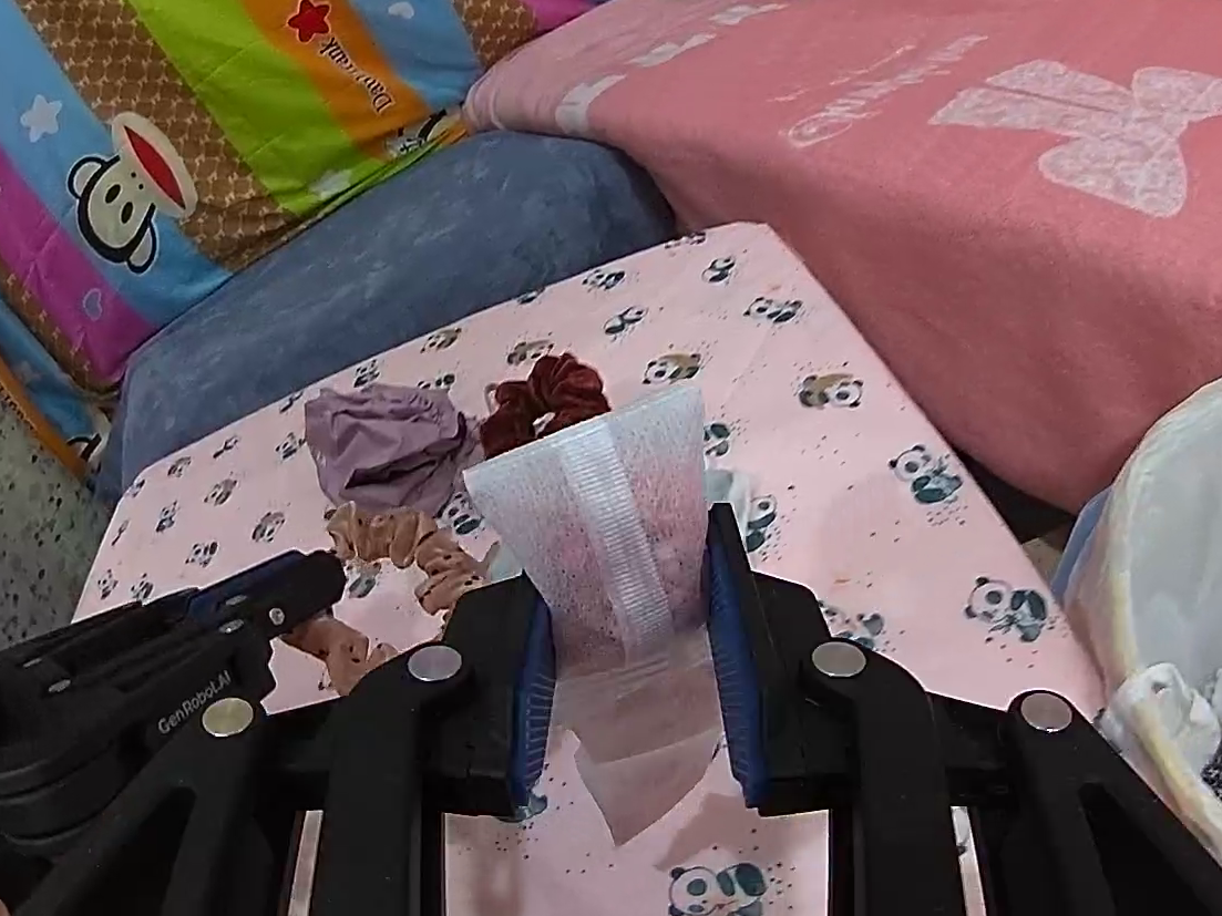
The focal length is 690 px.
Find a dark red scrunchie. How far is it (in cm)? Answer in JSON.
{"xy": [562, 386], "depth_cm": 32.7}
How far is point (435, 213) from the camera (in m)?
0.813
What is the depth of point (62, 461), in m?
0.731
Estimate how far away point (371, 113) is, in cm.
93.0
